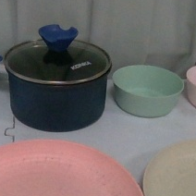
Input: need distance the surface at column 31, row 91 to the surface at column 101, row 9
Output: Around 19.5 cm
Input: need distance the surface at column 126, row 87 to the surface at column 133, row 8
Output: Around 13.9 cm
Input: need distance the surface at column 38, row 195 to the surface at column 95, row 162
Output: Around 8.8 cm
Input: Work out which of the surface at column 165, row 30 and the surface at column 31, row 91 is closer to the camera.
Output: The surface at column 31, row 91
